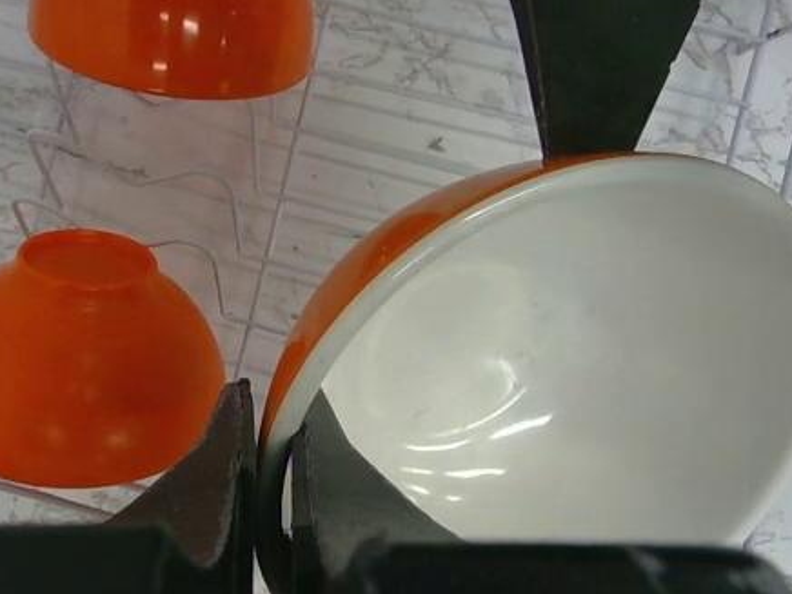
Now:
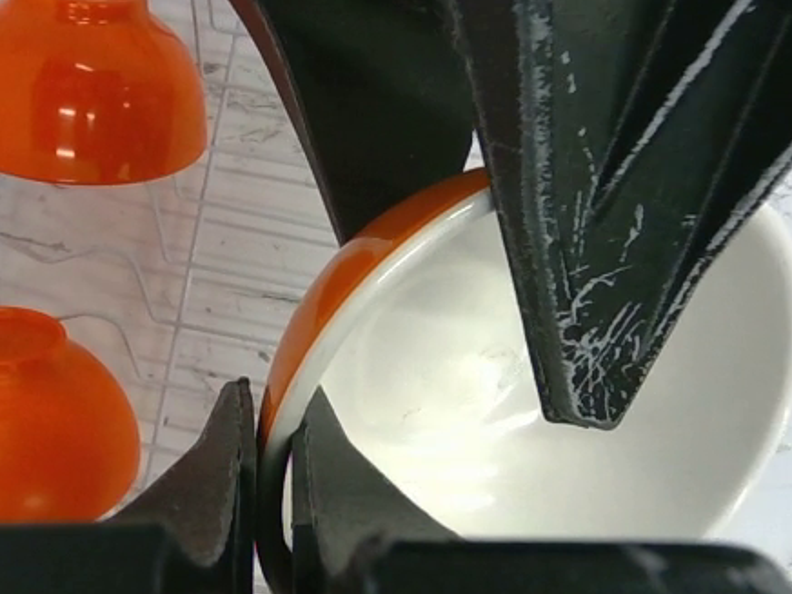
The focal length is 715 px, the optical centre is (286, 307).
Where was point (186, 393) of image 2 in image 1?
[268, 334]
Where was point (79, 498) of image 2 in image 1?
[160, 439]
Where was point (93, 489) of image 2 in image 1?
[175, 430]
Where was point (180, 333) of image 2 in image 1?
[266, 271]
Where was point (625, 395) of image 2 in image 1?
moved
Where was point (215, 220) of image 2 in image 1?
[308, 152]
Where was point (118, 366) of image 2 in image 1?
[197, 302]
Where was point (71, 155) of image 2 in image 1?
[170, 66]
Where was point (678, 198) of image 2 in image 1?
moved
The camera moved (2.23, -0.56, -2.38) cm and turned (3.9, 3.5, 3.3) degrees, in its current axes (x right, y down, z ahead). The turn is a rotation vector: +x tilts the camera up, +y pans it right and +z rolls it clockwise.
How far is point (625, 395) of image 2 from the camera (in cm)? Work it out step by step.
Same point in image 1: it moved, so can't triangulate
Estimated depth ≈ 11.3 cm
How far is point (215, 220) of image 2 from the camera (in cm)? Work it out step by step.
Same point in image 1: (308, 152)
Lens distortion: small
Corrected for the turn = (308, 152) rotated by (-3.9, -3.5, -3.3) degrees = (257, 202)
Parallax in x = 257 - 215 = 42 px
Pixels from centre = 257 - 286 = -29 px
Depth = (focal length * move right - pixels from centre * move ahead) / parallax = (715 * 2.23 - (-29) * (-2.38)) / 42 = (1594.45 - 69.02) / 42 = 1525.43 / 42 = 36.3 cm
